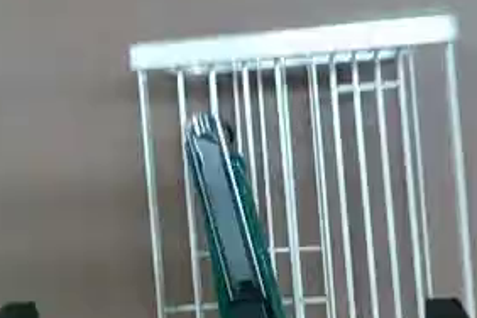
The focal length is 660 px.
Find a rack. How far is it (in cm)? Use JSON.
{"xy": [300, 48], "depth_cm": 34.8}
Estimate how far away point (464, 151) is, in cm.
51.7
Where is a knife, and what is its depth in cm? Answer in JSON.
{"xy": [237, 261], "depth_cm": 42.2}
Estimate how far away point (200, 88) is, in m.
0.522
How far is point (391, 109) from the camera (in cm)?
51.7
